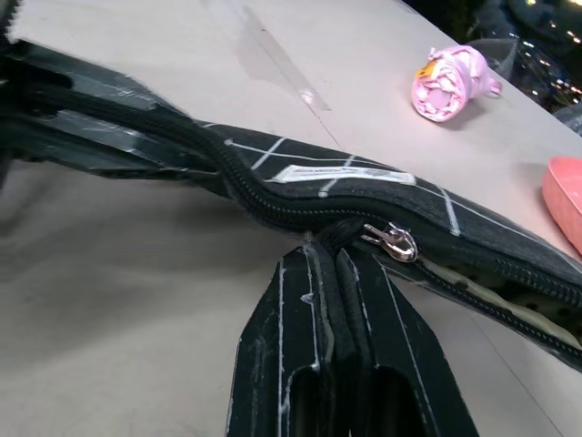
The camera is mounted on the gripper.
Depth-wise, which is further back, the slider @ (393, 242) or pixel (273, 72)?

pixel (273, 72)

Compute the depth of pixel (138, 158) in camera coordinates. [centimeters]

approximately 10.2 centimeters

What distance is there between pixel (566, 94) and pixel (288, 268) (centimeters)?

approximately 90.8 centimeters

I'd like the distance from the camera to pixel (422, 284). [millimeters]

approximately 96 millimeters

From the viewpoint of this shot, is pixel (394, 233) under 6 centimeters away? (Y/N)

N

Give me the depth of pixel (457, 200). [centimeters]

approximately 10.8 centimeters

